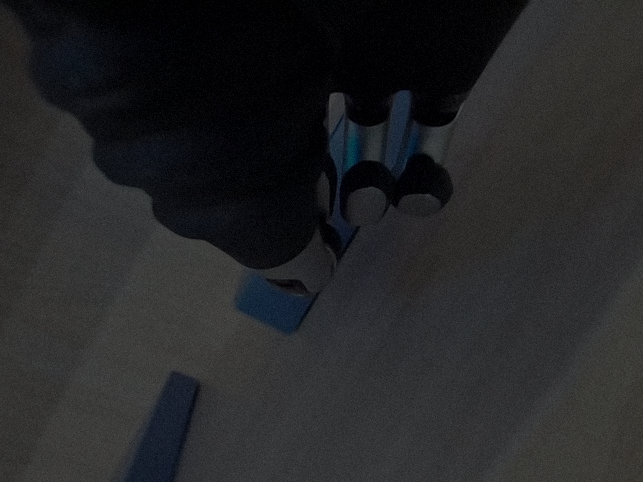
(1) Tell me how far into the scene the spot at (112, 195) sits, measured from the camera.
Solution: 340 mm
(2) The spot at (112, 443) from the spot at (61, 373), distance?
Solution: 110 mm
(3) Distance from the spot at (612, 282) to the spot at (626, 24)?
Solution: 86 mm
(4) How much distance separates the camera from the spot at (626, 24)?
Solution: 87 mm
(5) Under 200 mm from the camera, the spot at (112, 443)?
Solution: No
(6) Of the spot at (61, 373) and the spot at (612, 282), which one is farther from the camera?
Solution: The spot at (61, 373)
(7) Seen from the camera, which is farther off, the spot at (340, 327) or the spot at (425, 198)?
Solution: The spot at (340, 327)
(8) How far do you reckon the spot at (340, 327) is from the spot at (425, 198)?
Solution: 80 mm
